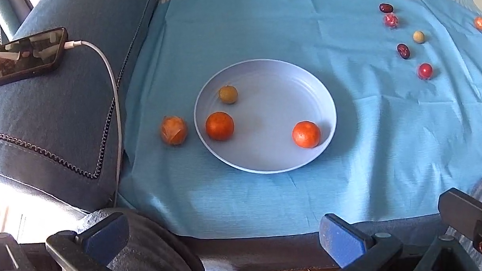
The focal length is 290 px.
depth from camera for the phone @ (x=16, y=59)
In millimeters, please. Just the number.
295
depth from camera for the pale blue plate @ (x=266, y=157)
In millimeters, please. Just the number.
380
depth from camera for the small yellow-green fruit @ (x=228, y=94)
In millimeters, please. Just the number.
420
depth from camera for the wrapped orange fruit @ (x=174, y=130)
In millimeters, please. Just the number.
384
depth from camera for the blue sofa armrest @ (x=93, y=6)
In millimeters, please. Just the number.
393
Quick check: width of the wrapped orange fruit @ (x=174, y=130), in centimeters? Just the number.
3.6
